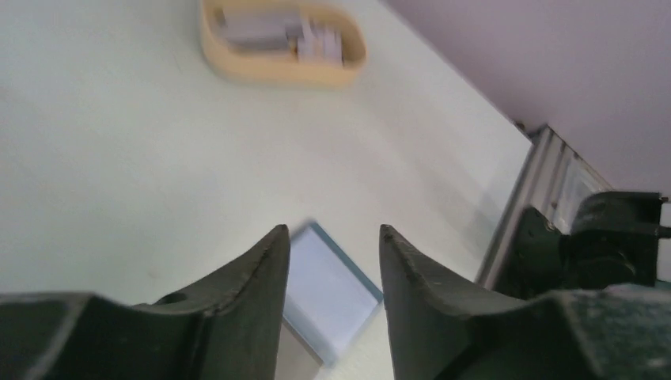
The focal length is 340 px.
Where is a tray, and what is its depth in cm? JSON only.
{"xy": [261, 70], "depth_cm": 36.1}
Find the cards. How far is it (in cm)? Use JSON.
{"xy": [255, 30], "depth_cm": 37.9}
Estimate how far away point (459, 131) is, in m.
0.494
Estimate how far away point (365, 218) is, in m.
0.362
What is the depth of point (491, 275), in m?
0.395
